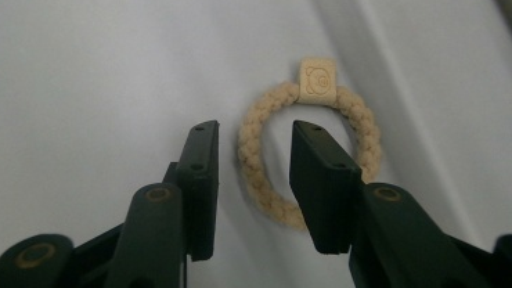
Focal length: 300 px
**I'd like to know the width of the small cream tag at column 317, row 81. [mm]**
14 mm or so.

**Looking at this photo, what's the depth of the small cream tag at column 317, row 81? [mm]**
Its depth is about 114 mm.

